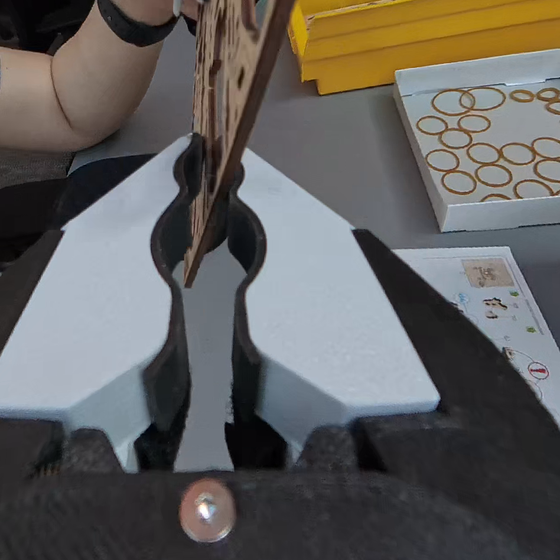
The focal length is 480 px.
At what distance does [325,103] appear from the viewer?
1.662 ft

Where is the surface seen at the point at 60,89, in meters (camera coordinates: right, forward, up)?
(-0.210, 0.403, 0.182)

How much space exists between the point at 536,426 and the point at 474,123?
0.46 meters

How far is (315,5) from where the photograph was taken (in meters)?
0.59

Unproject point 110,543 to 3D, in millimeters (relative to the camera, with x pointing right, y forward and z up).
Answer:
(-18, 53, -25)

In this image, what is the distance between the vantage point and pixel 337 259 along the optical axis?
0.301ft

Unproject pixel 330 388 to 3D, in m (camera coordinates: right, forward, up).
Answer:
(0.006, 0.072, -0.014)

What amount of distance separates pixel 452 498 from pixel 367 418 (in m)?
0.01

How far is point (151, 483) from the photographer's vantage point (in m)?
0.06

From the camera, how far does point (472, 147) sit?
17.68 inches

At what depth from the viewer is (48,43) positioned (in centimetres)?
107.1

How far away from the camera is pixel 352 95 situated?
0.51 m

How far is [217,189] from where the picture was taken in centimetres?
11.4

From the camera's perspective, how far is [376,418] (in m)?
0.07
